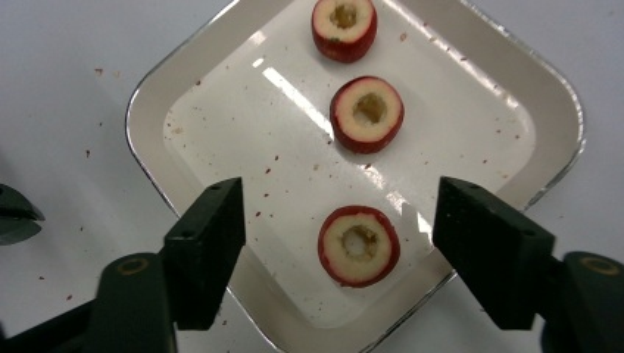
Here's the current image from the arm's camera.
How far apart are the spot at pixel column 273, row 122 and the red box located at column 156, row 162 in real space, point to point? I can't see the red box here.
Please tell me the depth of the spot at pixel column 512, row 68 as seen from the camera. The spot at pixel column 512, row 68 sits about 0.131 meters away.
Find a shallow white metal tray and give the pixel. column 147, row 111
